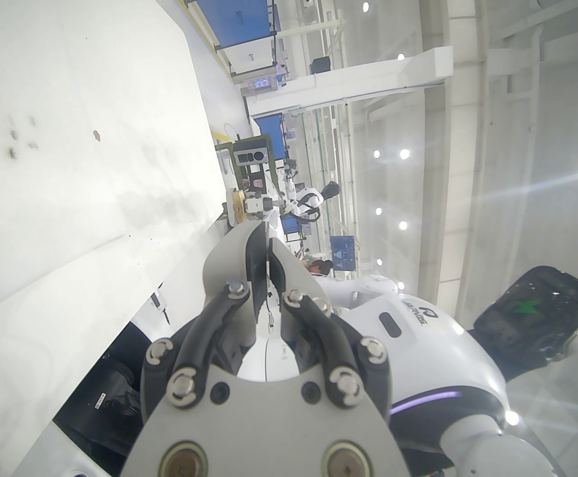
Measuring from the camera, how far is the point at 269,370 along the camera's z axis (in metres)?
0.426

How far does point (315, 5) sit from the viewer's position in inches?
154.02

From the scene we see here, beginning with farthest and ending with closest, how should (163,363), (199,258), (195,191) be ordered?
(199,258), (195,191), (163,363)

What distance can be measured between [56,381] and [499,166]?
4366 mm

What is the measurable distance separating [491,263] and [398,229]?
1728 mm

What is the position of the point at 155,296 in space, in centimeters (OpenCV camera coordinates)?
(-61.6, 29.1, 111.4)

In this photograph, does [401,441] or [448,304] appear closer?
[401,441]

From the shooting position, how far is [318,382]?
6.3 cm

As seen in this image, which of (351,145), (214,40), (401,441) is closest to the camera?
(401,441)

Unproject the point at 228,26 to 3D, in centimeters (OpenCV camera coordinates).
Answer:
(-68.6, -331.0, 313.0)

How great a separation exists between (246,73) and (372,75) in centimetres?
249.2

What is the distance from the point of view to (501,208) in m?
2.876

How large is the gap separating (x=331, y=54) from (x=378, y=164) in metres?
2.498

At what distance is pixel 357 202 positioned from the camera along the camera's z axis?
5308 mm

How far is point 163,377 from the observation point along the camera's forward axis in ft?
0.215

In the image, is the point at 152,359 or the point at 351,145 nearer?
the point at 152,359

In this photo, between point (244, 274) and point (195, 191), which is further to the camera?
point (195, 191)

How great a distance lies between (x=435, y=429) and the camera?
0.311 meters

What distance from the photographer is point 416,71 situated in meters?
3.119

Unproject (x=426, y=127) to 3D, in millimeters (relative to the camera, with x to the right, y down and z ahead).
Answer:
(2652, -1951, 3568)

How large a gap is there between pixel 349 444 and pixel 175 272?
1.596m

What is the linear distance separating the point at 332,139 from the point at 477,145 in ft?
9.514

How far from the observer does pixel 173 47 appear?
55.5cm
